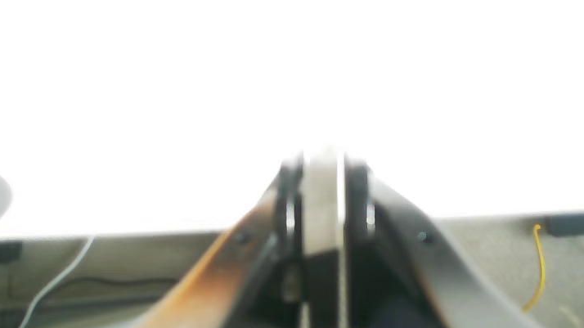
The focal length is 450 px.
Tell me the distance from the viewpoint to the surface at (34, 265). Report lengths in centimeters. 90.5 centimetres
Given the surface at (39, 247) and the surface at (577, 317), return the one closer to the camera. The surface at (577, 317)
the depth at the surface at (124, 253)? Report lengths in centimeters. 89.8 centimetres
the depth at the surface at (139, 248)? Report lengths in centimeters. 89.7 centimetres
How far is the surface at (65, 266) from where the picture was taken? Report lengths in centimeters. 90.3 centimetres
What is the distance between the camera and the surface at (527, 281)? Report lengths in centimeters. 79.9 centimetres
